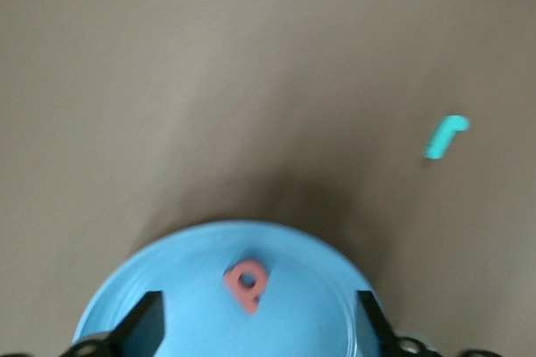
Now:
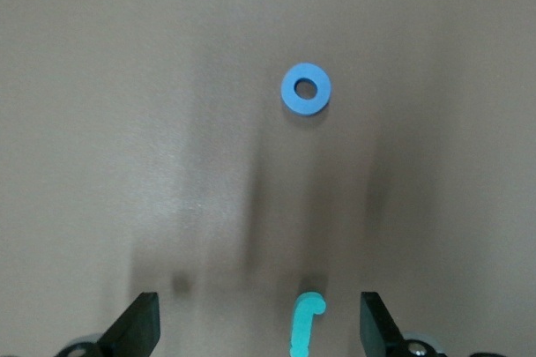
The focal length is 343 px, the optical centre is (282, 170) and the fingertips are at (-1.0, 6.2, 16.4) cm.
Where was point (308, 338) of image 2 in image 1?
[445, 145]
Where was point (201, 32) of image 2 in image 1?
out of view
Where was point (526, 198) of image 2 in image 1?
out of view
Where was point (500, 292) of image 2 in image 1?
out of view
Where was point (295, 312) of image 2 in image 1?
[438, 126]
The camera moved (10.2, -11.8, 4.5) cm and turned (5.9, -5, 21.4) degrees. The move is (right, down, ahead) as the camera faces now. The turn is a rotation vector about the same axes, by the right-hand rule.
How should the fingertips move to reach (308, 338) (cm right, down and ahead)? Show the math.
Same point in image 1: (445, 145)
Lens distortion: small
With the camera's turn undone = (445, 145) rotated by (-5.9, 5, -21.4) degrees = (466, 114)
Disparity in y = 114 - 338 = -224 px
Pixels from centre = 114 - 170 = -56 px
Depth = (focal length × move down - pixels from centre × move ahead) / disparity = (343 × (-11.8) - (-56) × 4.5) / (-224) = (-4047.4 - (-252)) / (-224) = -3795.4 / (-224) = 16.9 cm
Right of the camera = (x - centre x) × depth / focal length = (308 - 282) × 16.9 / 343 = 1.3 cm
Down from the camera = (y - centre y) × depth / focal length = (338 - 170) × 16.9 / 343 = 8.3 cm
Offset = (right, down, depth) - fingertips = (1.3, 8.3, 16.9) - (-1.0, 6.2, 16.4) = (2.3, 2.1, 0.5) cm
Between the fingers? no
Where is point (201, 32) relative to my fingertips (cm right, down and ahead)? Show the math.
Same point in image 1: out of view, so can't triangulate
Depth by eye ≈ 17.4 cm
Right of the camera = (x - centre x) × depth / focal length = (201 - 282) × 17.4 / 343 = -4.1 cm
Down from the camera = (y - centre y) × depth / focal length = (32 - 170) × 17.4 / 343 = -7.0 cm
Offset = (right, down, depth) - fingertips = (-4.1, -7.0, 17.4) - (-1.0, 6.2, 16.4) = (-3.1, -13.2, 1.0) cm
Between the fingers? no
